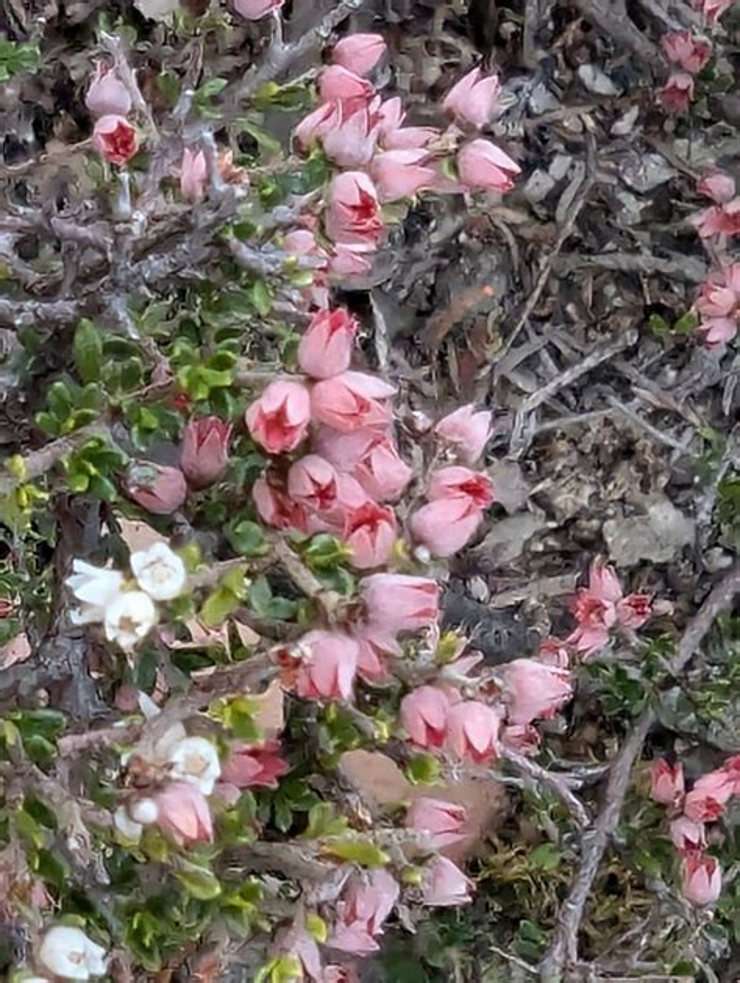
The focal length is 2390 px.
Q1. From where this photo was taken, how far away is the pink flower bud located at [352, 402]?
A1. It's 22.8 cm away.

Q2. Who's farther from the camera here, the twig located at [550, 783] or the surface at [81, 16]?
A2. Farther: the surface at [81, 16]

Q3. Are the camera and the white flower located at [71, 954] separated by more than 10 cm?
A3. yep

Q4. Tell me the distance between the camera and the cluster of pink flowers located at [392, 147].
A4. It's roughly 25.9 cm from the lens.

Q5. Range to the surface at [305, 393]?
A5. Close to 22.9 cm.

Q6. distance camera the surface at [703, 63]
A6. Roughly 36.9 cm from the viewpoint.

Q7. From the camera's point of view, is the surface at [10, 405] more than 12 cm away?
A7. yep

